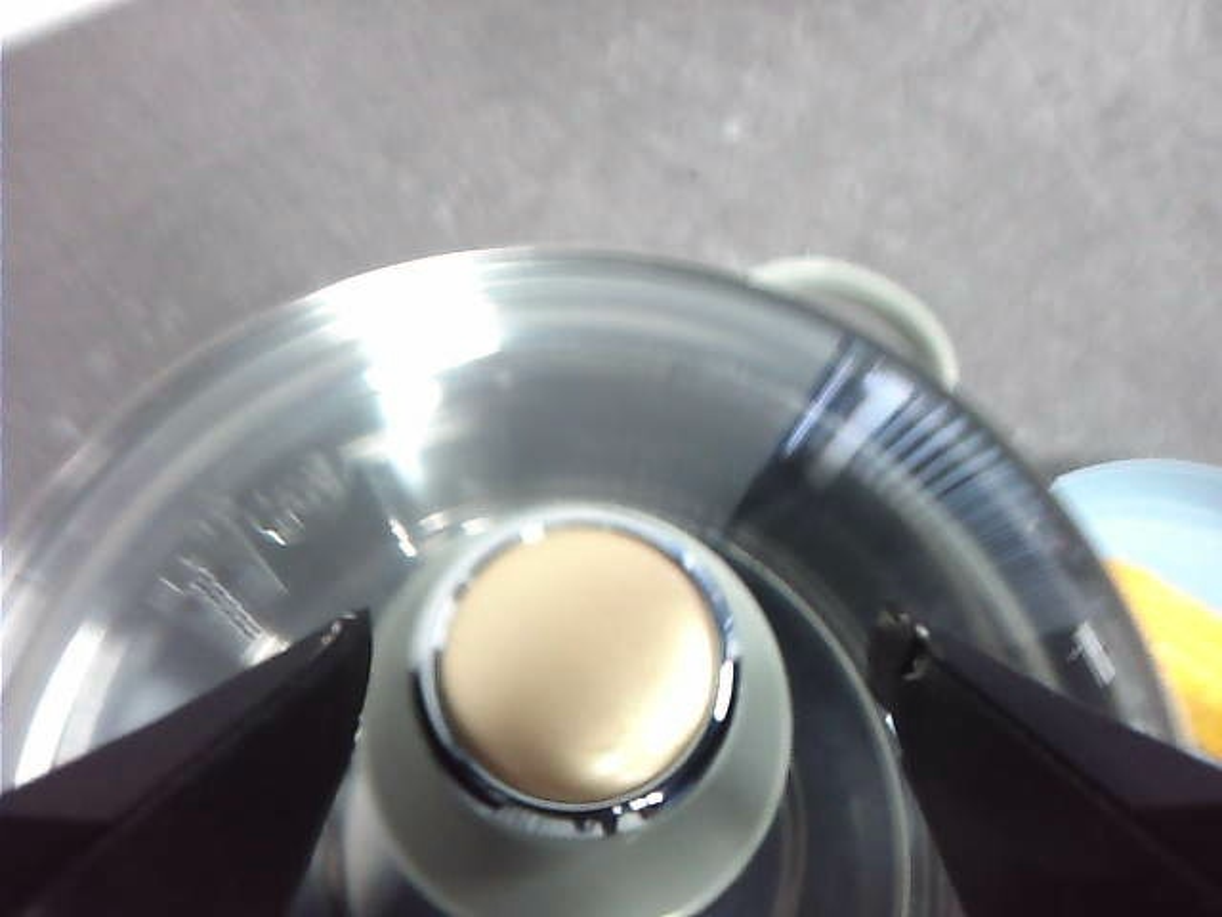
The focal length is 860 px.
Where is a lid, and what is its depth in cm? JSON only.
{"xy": [337, 457], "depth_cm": 21.7}
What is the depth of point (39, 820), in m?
0.07
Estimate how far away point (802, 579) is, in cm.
26.5
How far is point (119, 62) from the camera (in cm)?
45.4
